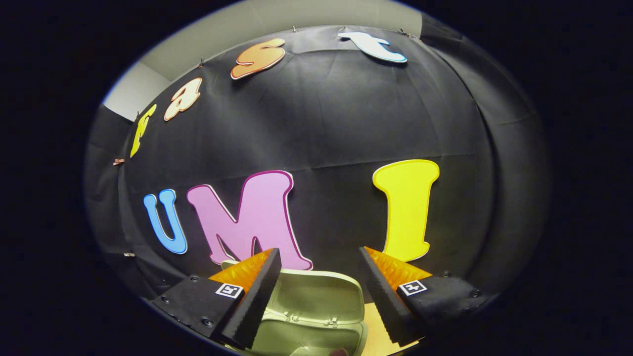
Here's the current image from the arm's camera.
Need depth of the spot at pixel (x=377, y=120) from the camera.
302 mm.

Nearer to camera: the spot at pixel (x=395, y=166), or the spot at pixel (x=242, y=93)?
The spot at pixel (x=395, y=166).

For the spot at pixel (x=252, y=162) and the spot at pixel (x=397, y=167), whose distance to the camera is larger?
The spot at pixel (x=252, y=162).

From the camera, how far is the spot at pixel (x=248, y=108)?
344 mm.

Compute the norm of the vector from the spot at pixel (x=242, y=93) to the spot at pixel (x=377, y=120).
377 mm.

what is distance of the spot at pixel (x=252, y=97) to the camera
343 mm.

